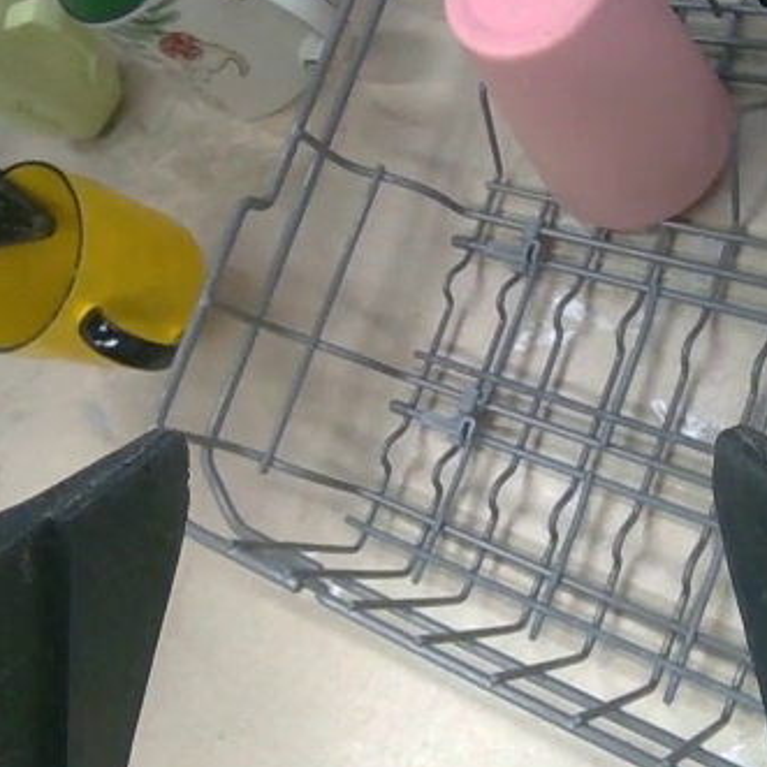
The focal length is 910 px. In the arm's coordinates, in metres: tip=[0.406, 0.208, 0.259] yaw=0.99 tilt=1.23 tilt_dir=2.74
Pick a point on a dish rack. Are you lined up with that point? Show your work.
Dish rack: at (469, 390)
Going straight down, the gripper lands at: (737, 548)
Gap right in the picture ≈ -0.112 m
Gap up in the picture ≈ 0.075 m
Picture right, in the arm's axes = (cos(yaw), sin(yaw)) = (cos(0.99), sin(0.99)) = (0.549, 0.836)
Picture up, in the arm's axes = (-sin(yaw), cos(yaw)) = (-0.836, 0.549)
Move = gap right × picture right + gap up × picture up = -0.112 × (0.549, 0.836) + 0.075 × (-0.836, 0.549) = (-0.124, -0.052) m
Target = tip + move = (0.406, 0.208) + (-0.124, -0.052) = (0.282, 0.156) m
Length of the move = √((-0.124)² + (-0.052)²) = 0.134 m
Lined up (within 0.02 m)? 0.134 ≥ 0.02, so no
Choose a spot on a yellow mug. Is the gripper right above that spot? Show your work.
Yellow mug: at (103, 293)
Going straight down, the gripper lands at: (737, 548)
Gap right in the picture ≈ -0.238 m
Gap up in the picture ≈ 0.111 m
Picture right, in the arm's axes = (cos(yaw), sin(yaw)) = (cos(0.99), sin(0.99)) = (0.549, 0.836)
Picture up, in the arm's axes = (-sin(yaw), cos(yaw)) = (-0.836, 0.549)
Move = gap right × picture right + gap up × picture up = -0.238 × (0.549, 0.836) + 0.111 × (-0.836, 0.549) = (-0.223, -0.138) m
Target = tip + move = (0.406, 0.208) + (-0.223, -0.138) = (0.183, 0.070) m
Length of the move = √((-0.223)² + (-0.138)²) = 0.262 m
Lined up (within 0.02 m)? 0.262 ≥ 0.02, so no
